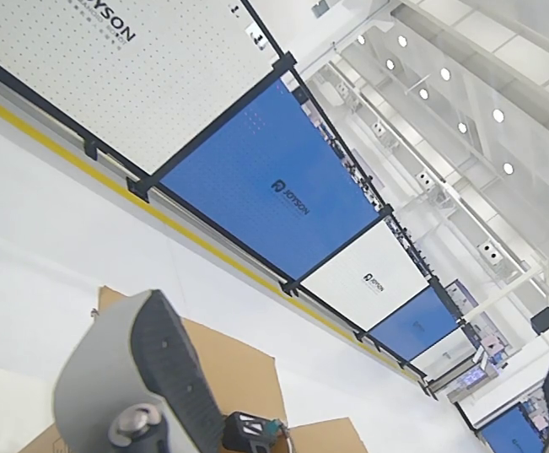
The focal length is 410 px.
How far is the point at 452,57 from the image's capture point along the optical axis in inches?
382.24

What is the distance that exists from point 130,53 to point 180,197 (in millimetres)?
833

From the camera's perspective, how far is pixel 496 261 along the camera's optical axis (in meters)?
8.175

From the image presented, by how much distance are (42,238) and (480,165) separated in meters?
10.015

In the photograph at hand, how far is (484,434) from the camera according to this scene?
6.253m

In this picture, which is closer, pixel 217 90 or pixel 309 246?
pixel 217 90

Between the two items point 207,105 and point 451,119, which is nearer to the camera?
point 207,105

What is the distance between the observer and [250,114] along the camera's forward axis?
2525 mm

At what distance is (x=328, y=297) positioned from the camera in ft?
12.504

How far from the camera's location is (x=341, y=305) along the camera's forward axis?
3957 mm

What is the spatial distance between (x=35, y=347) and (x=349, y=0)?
11.170 metres

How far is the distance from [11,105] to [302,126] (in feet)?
4.706

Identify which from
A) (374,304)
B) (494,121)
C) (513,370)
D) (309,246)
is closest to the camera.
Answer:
(309,246)

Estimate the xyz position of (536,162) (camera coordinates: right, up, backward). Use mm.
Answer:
(5795, 1551, -8352)

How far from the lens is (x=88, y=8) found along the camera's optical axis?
2062mm

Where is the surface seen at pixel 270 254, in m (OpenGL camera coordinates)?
(-0.029, -0.217, -3.248)

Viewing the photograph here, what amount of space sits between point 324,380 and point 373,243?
50.95 inches

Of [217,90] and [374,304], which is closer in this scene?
[217,90]

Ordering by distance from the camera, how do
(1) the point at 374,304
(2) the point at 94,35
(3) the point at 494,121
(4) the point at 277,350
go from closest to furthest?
1. (2) the point at 94,35
2. (4) the point at 277,350
3. (1) the point at 374,304
4. (3) the point at 494,121

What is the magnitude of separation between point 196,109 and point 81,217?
0.854 metres

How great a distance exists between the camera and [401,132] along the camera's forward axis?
33.306 feet

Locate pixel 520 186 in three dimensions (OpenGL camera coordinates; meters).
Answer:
(5.825, 1.064, -8.954)

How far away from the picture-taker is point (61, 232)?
1814 mm
